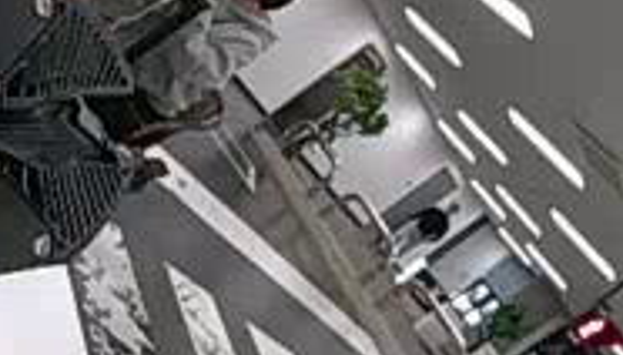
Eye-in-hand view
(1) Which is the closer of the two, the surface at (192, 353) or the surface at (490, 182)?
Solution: the surface at (192, 353)
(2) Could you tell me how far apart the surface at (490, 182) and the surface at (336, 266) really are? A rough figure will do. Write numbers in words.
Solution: seven feet
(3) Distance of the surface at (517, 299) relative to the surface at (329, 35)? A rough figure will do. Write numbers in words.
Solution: twelve feet
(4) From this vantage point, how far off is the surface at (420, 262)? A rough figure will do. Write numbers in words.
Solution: twenty-seven feet
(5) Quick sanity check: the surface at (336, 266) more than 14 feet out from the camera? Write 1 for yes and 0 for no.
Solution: 1
